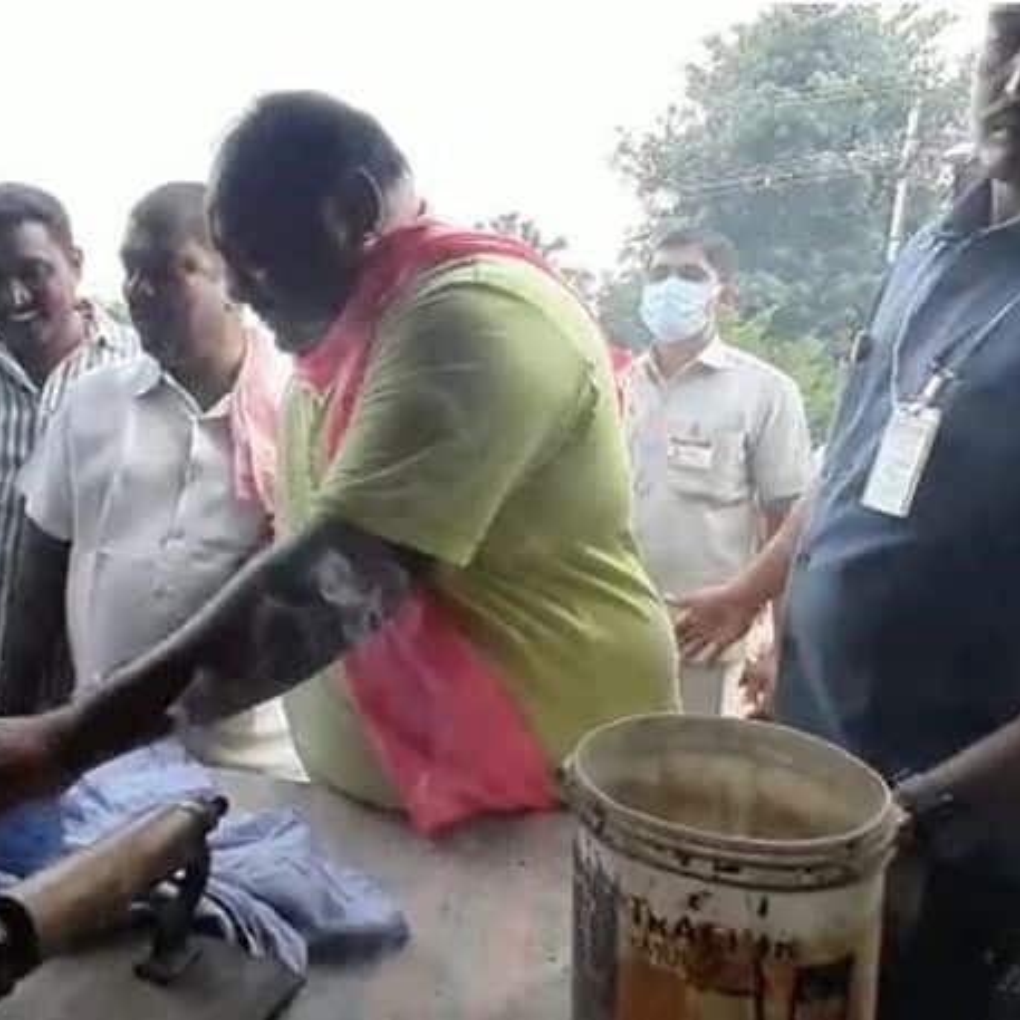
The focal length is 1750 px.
From where the camera sits, does the spot at (x=224, y=547) lie nearer than the lanyard @ (x=954, y=349)? Answer yes or no. Answer: no
What's the distance between the pink scarf @ (x=422, y=641) and the id badge @ (x=902, y=460)? Answer: approx. 1.7 feet
I want the one farther from the camera, the id badge @ (x=902, y=460) or the pink scarf @ (x=422, y=641). Answer: the pink scarf
What's the depth to the spot at (x=945, y=664)? Answer: approx. 5.0 feet
